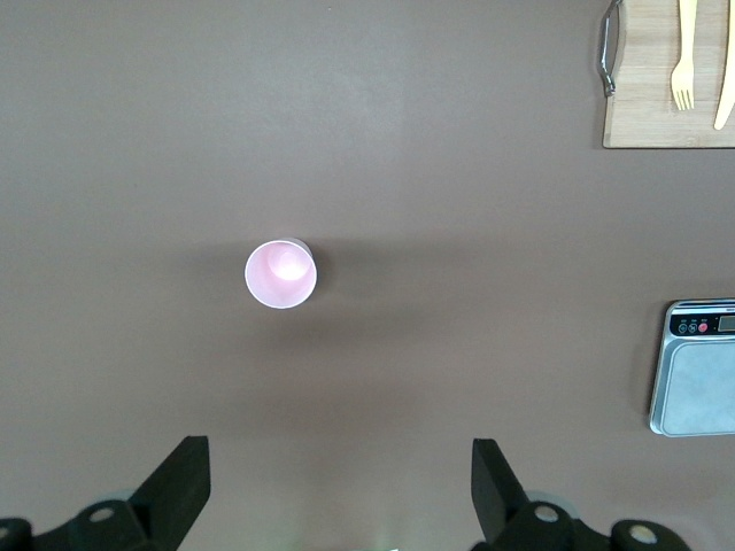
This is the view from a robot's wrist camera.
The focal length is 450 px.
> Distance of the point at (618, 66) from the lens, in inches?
Looks like 20.6in.
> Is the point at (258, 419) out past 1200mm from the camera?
Nope
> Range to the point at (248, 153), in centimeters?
About 52.2cm.
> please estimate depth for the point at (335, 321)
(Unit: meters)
0.585m or so.
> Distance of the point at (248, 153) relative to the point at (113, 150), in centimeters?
My estimate is 15.5cm.
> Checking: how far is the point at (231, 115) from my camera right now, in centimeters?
I'd say 51.0cm.
